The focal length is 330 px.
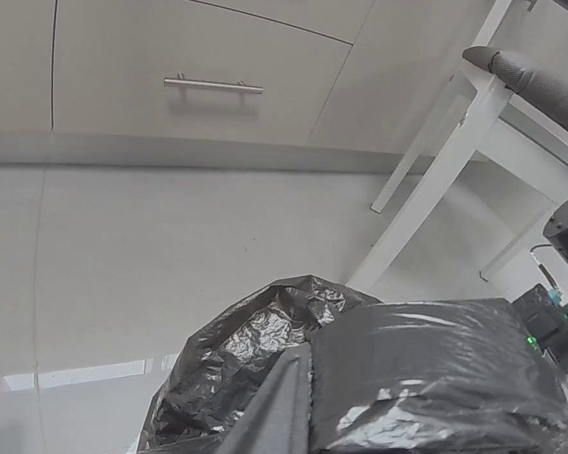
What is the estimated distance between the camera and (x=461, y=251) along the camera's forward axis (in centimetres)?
81.0

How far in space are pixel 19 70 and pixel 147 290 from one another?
0.34 meters

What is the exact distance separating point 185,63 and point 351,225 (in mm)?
468

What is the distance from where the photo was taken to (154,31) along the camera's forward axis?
0.38m

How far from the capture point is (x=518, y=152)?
10.67 inches

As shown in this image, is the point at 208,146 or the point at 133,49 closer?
the point at 133,49

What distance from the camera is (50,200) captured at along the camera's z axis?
482 millimetres

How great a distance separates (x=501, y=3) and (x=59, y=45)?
714mm

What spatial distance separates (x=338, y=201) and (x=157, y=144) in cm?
41.2

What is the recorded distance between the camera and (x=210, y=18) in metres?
0.40

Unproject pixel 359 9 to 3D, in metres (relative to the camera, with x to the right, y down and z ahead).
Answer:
(0.119, -0.350, 0.460)

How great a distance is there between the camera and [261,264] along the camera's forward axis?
563 mm

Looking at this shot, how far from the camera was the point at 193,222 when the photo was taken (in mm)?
571

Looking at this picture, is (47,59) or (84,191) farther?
(84,191)

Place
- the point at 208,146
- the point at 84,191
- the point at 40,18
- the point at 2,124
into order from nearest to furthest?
the point at 40,18 → the point at 2,124 → the point at 84,191 → the point at 208,146

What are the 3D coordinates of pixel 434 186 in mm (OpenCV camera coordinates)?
(158, -41, 330)

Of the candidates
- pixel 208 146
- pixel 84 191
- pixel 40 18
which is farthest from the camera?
pixel 208 146

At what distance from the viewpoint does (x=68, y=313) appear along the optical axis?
1.271 ft

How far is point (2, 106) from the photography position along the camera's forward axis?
0.36 m

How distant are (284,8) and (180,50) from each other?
164mm

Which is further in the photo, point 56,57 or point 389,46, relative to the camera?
point 389,46

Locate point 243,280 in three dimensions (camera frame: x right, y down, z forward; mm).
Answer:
(-64, 84, 528)

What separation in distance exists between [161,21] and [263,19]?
0.14 meters
